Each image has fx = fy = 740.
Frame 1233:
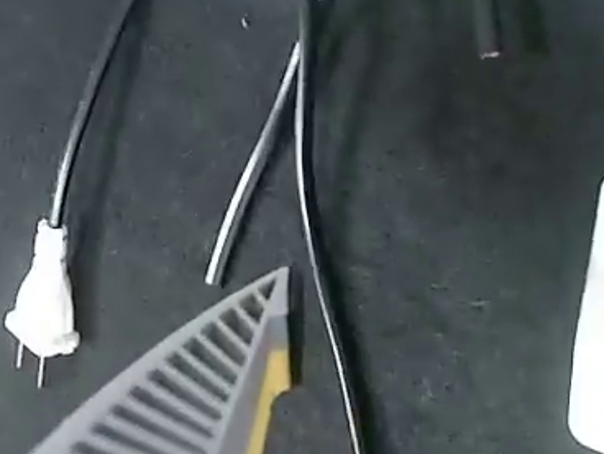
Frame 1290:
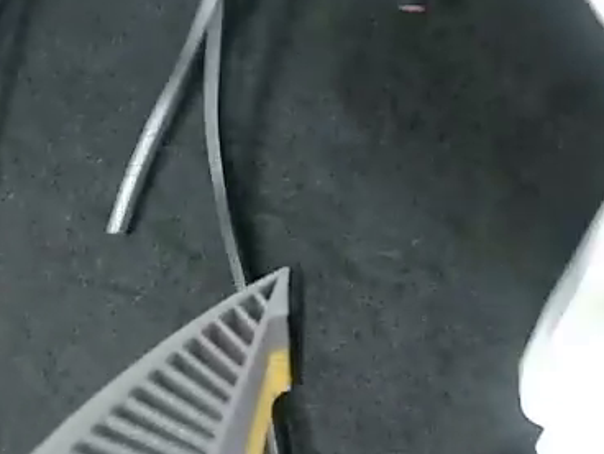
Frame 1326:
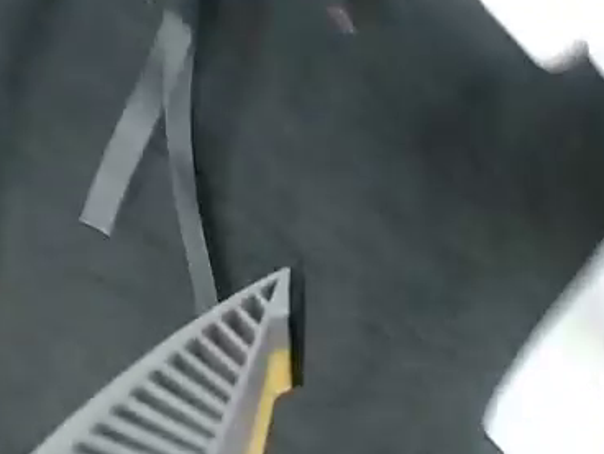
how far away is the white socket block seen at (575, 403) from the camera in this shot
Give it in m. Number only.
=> 0.157
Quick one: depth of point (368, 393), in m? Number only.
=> 0.197
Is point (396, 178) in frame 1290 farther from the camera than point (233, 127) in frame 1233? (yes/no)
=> no
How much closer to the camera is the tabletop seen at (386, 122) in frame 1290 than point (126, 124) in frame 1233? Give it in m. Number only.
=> 0.072
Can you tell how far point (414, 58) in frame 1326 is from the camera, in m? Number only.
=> 0.184
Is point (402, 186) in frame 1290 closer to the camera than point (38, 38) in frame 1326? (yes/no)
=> yes
